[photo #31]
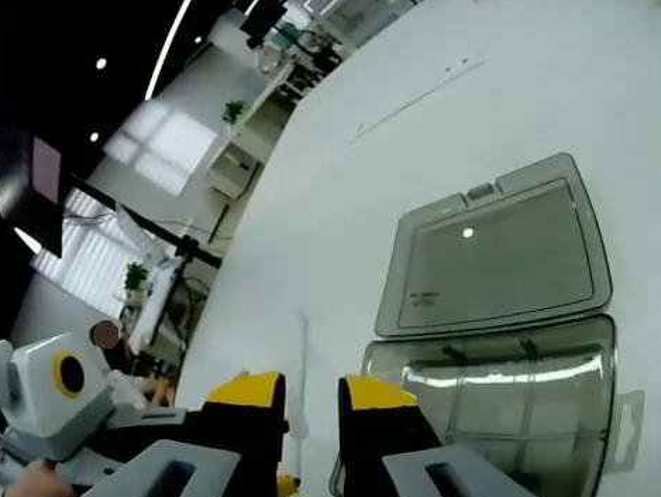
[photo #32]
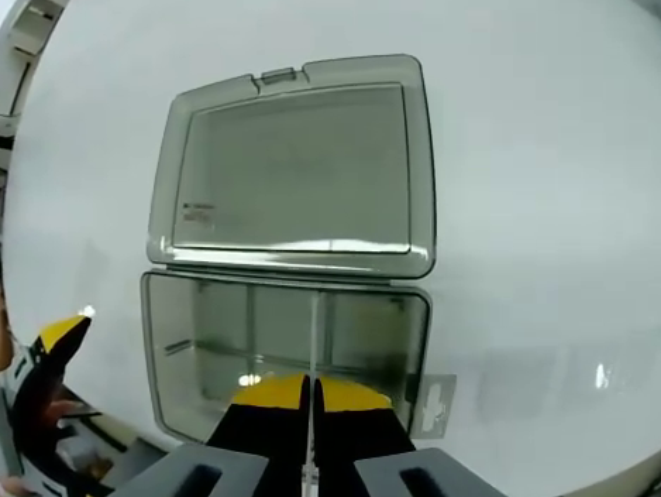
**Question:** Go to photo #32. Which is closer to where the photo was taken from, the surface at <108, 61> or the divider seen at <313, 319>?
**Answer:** divider seen at <313, 319>

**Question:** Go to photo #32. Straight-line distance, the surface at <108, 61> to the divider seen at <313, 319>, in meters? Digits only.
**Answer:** 0.40

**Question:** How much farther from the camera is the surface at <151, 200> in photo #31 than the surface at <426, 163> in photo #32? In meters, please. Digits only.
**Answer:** 4.14

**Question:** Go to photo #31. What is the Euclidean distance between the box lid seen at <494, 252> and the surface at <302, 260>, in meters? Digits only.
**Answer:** 0.31

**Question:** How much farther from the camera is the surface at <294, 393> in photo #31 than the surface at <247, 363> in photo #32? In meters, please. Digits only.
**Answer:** 0.12

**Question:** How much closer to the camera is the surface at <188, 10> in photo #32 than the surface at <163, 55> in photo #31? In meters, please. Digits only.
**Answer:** 3.51

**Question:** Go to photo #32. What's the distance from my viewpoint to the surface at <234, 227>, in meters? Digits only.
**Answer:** 0.16

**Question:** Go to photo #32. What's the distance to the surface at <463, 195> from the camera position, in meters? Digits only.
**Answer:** 0.16

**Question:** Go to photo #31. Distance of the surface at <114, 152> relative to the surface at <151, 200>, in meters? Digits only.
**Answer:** 1.19

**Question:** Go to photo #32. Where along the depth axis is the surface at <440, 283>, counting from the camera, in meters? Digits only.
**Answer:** 0.16

